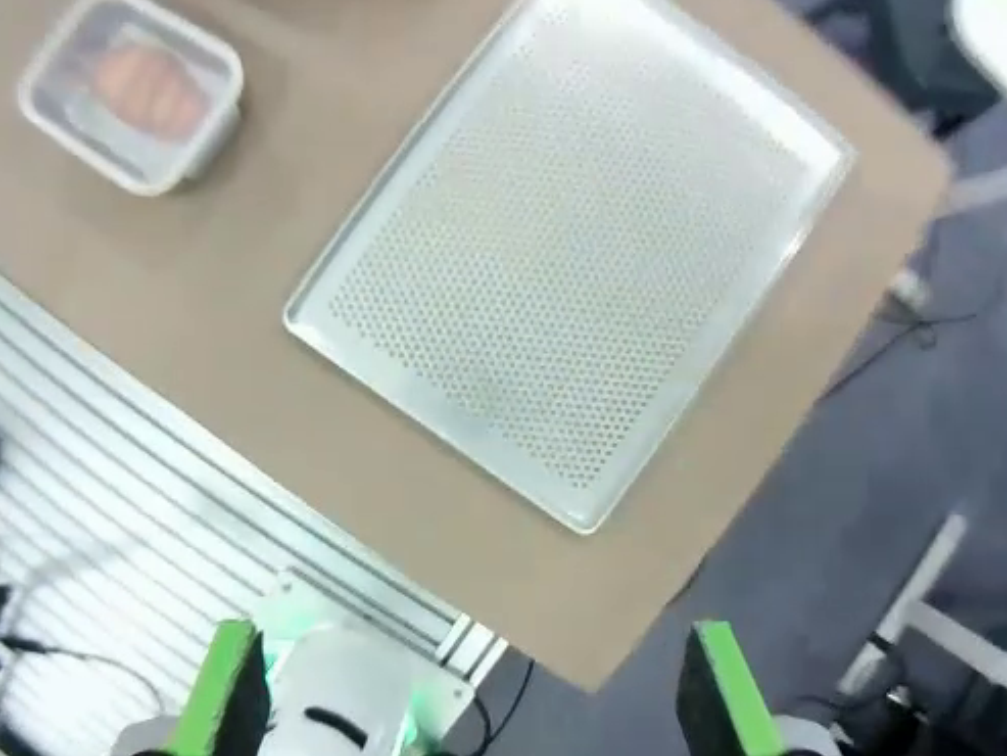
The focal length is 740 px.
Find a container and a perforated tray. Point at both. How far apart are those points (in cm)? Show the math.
Container: at (127, 84), depth: about 51.5 cm
Perforated tray: at (544, 274), depth: about 57.7 cm
Offset across the image: about 37.5 cm
Depth offset = 57.7 - 51.5 = 6.2 cm
Distance = sqrt(offset across the image^2 + depth offset^2) = sqrt(37.5^2 + 6.2^2) = 38.0 cm
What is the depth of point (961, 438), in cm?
149.1
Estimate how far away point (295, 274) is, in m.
0.577
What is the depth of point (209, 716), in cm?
10.7
